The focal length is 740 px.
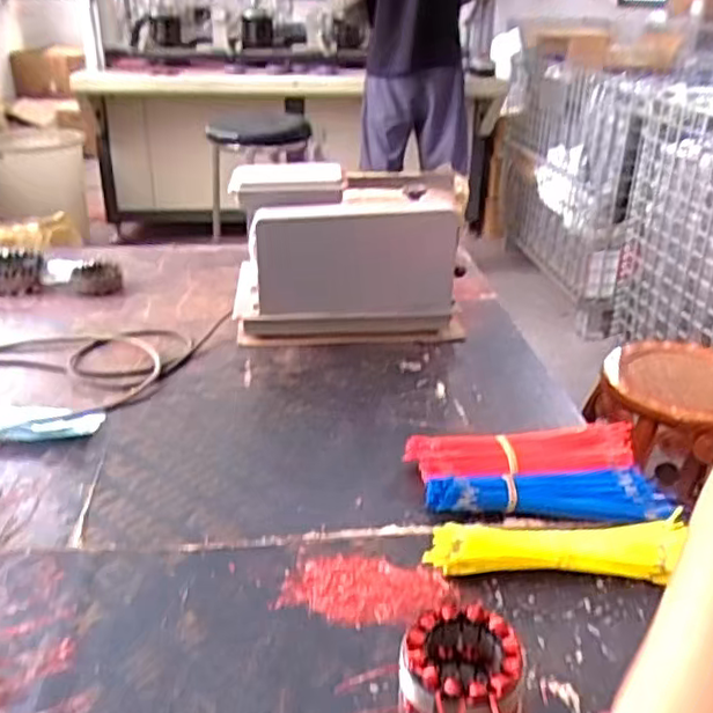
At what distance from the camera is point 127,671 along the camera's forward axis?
0.61 m

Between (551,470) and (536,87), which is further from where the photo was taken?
(536,87)

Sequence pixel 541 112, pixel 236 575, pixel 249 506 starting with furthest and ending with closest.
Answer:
pixel 541 112
pixel 249 506
pixel 236 575

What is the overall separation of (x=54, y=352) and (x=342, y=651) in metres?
0.68

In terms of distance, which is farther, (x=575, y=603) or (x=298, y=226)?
(x=298, y=226)

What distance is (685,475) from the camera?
1607 millimetres

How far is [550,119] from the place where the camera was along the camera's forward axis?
2.43m

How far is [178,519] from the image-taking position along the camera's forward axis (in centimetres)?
76.1

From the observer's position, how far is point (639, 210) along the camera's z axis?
1.87 metres

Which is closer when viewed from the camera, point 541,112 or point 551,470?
point 551,470

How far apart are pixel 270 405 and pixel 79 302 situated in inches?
18.18

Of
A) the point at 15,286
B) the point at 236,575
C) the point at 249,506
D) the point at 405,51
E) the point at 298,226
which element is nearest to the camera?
the point at 236,575

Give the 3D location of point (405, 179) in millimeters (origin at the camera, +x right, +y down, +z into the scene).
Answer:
(107, -385, 1618)

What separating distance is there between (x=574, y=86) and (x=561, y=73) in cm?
15.8

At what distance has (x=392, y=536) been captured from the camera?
2.443 feet

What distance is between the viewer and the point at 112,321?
117.7 centimetres

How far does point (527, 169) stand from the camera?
278.9cm

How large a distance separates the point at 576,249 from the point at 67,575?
6.586 ft

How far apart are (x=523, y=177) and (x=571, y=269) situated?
56.9 centimetres

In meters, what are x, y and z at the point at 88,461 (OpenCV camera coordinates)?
(-0.306, 0.120, 0.848)

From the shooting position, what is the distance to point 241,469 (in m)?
0.84

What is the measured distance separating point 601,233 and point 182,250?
4.485ft

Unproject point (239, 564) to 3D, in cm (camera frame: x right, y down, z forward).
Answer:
(-11.2, 19.8, 70.8)
